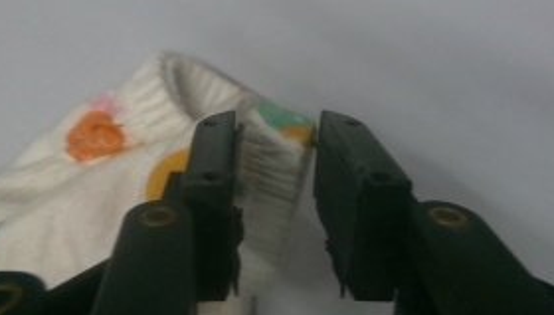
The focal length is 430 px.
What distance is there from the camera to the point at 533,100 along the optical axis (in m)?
0.150

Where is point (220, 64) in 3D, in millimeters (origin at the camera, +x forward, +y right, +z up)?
(161, -22, 36)

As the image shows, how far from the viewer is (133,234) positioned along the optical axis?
0.067m

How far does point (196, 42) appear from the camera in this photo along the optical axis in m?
0.165

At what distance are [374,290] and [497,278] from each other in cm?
2.2

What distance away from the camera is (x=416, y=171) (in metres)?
0.146

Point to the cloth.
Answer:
(92, 157)

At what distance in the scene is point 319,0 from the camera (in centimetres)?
16.6

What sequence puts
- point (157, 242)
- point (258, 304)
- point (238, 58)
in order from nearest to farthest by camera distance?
point (157, 242)
point (258, 304)
point (238, 58)

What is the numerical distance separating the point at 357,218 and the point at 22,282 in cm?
5.4

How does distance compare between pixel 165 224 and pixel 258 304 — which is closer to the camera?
pixel 165 224

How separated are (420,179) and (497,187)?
23 millimetres

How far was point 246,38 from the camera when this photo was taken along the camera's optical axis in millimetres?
164

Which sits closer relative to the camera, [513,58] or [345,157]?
[345,157]

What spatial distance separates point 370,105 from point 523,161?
50 millimetres

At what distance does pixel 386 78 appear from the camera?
15.6 cm

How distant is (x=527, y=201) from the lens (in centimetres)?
14.2

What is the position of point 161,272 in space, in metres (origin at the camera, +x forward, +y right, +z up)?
(0.060, -0.016, -0.016)
